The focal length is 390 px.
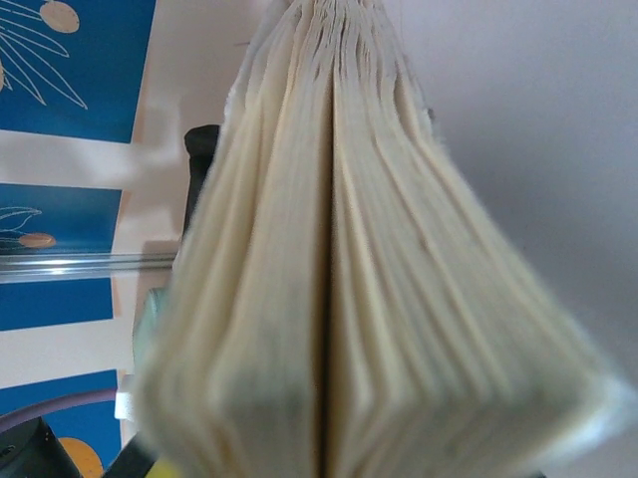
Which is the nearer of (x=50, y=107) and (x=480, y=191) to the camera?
(x=480, y=191)

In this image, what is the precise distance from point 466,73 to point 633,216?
0.126 m

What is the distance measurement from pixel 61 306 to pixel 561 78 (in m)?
0.928

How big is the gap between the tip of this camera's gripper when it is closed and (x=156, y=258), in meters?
0.922

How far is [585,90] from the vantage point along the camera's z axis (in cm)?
18.5

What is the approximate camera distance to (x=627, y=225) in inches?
6.73

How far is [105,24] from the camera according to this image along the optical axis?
16.72 inches

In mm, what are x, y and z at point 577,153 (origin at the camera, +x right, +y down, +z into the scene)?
(127, -41, 188)

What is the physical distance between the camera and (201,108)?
1.851 ft

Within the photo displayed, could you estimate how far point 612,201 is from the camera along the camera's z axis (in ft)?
0.576

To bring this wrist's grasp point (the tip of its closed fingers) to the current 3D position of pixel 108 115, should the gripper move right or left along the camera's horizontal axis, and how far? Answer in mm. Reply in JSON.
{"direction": "left", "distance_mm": 288}

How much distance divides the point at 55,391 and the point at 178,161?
0.508 meters

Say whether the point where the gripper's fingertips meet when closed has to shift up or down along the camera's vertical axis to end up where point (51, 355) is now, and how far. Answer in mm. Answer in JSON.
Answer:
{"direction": "down", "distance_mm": 198}

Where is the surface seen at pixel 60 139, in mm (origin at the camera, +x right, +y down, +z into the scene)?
(-366, -140, 553)

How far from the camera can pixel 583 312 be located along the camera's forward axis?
18.6cm

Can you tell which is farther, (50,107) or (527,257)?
(50,107)

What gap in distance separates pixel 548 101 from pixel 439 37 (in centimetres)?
9.4

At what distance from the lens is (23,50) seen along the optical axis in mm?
431

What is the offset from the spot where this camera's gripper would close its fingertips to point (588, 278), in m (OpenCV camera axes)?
(0.128, -0.015, 0.090)

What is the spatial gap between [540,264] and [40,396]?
34.26 inches

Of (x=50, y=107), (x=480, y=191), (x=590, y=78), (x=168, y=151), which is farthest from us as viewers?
(x=168, y=151)

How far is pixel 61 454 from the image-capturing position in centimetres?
22.1

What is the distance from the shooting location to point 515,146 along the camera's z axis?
0.702 ft

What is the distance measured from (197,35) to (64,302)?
0.649m

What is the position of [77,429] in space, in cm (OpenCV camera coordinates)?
(-45.0, 36.3, 72.9)

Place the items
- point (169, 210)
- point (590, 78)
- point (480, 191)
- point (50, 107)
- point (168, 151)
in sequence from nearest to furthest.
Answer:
point (590, 78), point (480, 191), point (50, 107), point (168, 151), point (169, 210)

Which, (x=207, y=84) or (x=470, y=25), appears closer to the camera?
(x=470, y=25)
